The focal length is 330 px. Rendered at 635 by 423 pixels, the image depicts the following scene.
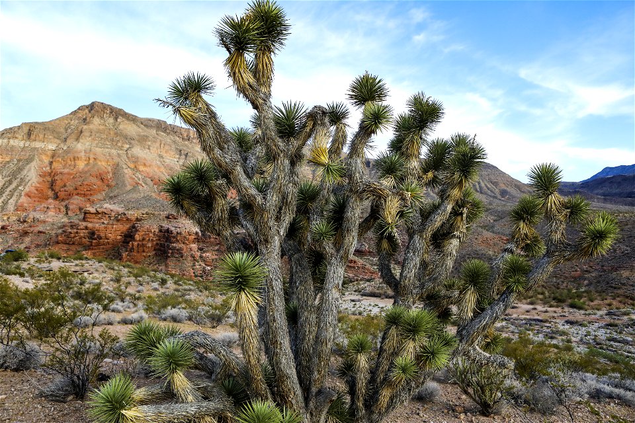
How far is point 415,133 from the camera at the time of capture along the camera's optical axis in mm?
6523

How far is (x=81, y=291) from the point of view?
13.7 meters

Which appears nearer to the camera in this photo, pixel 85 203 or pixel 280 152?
pixel 280 152

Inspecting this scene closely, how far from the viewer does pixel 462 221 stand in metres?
6.90

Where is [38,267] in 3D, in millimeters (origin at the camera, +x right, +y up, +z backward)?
(-17770, -3554, -21172)

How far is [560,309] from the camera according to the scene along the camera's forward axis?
22844 mm

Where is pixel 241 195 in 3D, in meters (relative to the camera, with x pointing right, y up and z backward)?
(-1.15, 0.25, -5.05)

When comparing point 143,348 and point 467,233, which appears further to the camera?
point 467,233

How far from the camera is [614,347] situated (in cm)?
1362

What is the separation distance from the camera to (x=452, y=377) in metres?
8.45

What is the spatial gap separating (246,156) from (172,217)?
38.0 metres

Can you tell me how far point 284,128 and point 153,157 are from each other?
220ft

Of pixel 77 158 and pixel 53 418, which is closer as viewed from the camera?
pixel 53 418

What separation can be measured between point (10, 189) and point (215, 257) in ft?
126

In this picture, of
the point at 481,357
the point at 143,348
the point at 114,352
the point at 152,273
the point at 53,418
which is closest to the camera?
the point at 143,348

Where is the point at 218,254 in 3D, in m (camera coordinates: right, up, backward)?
(-11.31, -4.96, -38.09)

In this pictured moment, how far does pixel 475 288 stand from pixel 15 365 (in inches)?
387

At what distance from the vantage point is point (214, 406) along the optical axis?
4.30 meters

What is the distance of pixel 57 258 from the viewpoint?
27.4 metres

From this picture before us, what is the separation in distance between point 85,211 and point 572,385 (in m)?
46.6

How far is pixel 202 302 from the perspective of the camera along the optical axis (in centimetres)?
1909

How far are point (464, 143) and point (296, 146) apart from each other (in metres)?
3.85

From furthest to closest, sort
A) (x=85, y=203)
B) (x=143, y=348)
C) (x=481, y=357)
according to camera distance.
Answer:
(x=85, y=203)
(x=481, y=357)
(x=143, y=348)
